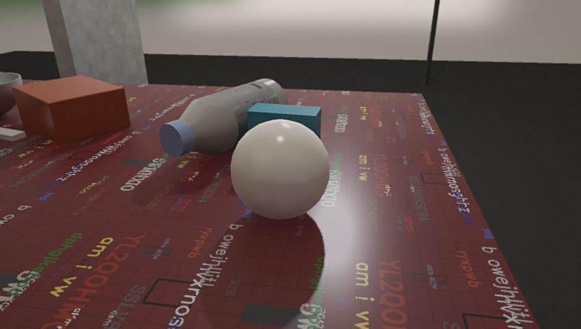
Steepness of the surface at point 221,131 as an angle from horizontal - 86°
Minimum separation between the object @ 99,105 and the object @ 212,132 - 4.2 in
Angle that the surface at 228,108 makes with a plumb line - 44°
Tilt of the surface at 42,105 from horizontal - 90°
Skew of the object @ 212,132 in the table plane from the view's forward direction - 35°
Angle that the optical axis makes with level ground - 25°
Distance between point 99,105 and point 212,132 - 6.2 in
